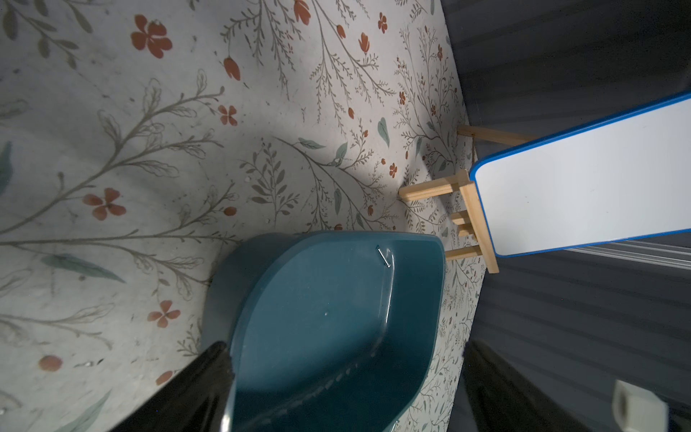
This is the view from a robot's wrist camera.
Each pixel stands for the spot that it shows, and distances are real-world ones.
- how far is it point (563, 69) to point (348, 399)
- About 53.0cm
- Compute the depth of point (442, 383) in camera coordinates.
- About 54.4cm
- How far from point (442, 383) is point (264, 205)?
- About 58.7cm
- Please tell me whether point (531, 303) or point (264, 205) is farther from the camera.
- Point (531, 303)
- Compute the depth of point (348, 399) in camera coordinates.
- About 23.5cm
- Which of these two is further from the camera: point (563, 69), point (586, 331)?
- Point (586, 331)
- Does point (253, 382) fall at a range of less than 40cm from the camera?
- Yes
